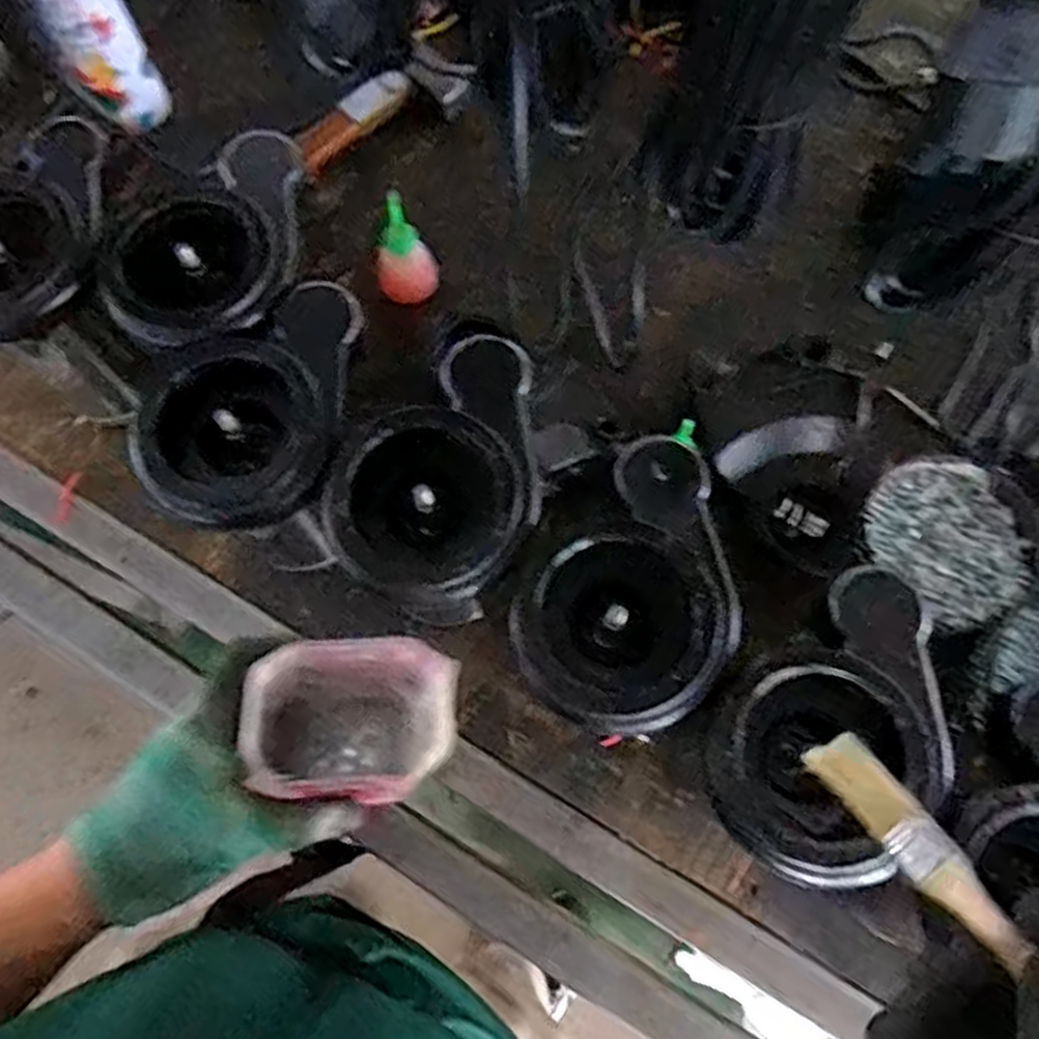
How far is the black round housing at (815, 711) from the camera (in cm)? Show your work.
Opposite edges: (852, 566), (852, 890)
True size ~ 17.2 cm
Apparent size = 890 - 566 = 324 px
Focal length ~ 810 px
Depth = focal length * true size / apparent size = 810 * 17.2 / 324 = 43.0 cm
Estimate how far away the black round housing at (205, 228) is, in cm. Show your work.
Opposite edges: (112, 320), (303, 164)
True size ~ 16.4 cm
Apparent size = sqrt((303 - 112)**2 + (320 - 164)**2) = 247 px
Depth = focal length * true size / apparent size = 810 * 16.4 / 247 = 53.8 cm
